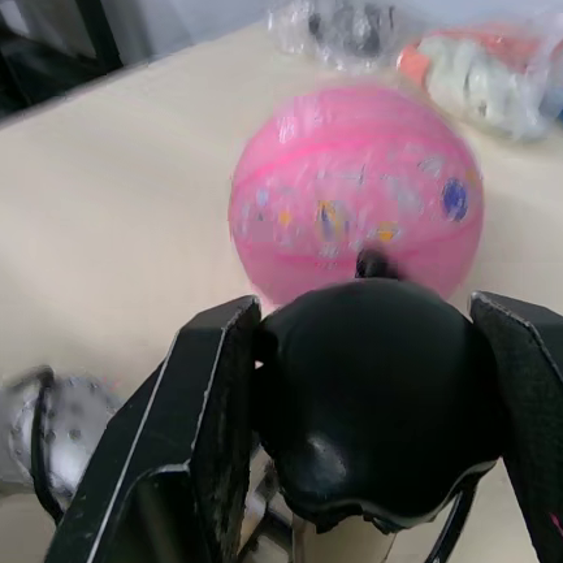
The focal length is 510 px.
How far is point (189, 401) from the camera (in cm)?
6.3
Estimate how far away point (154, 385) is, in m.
0.07
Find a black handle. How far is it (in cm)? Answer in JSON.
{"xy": [372, 399], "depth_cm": 7.6}
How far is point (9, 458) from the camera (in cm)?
25.7
